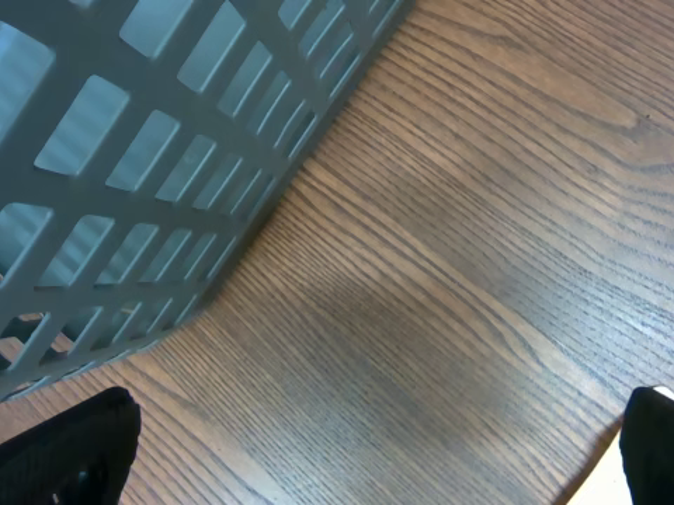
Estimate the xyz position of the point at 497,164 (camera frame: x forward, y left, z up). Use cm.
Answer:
(24.7, -9.0, 4.9)

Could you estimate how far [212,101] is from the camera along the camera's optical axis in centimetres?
14.9

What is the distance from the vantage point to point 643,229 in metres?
0.223

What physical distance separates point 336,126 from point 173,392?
191 mm

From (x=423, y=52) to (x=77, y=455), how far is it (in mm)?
258

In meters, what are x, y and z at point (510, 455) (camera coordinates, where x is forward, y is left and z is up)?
(0.231, -0.091, -0.107)

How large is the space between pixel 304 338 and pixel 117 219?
0.476ft

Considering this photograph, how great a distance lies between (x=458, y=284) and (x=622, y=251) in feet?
0.283

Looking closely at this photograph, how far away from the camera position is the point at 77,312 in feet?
0.526

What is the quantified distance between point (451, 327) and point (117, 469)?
0.613 feet

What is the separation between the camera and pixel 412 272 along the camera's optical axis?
0.835 ft

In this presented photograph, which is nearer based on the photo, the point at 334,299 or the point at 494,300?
the point at 494,300

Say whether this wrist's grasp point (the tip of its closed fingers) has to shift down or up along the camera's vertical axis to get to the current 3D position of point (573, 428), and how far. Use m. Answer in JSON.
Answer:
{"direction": "down", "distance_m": 0.057}

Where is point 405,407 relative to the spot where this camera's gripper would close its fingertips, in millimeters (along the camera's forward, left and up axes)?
(154, -31, -51)

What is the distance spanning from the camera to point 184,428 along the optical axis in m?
0.284

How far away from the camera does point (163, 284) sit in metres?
0.200

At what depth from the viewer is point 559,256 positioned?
0.767 feet

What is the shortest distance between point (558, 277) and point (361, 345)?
0.372ft

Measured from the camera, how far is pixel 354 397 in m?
0.257

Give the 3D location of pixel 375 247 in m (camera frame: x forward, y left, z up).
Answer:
(0.262, -0.023, 0.003)

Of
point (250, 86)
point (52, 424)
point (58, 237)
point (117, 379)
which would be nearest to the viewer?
point (52, 424)

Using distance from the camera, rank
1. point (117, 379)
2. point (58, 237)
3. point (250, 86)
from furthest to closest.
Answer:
point (117, 379) → point (250, 86) → point (58, 237)

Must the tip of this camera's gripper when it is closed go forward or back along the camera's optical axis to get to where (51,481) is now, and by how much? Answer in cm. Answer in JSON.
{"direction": "back", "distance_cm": 2.1}

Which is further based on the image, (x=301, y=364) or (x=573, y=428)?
(x=301, y=364)

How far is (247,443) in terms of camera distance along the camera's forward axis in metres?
0.272

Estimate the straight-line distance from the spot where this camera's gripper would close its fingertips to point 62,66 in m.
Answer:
0.098
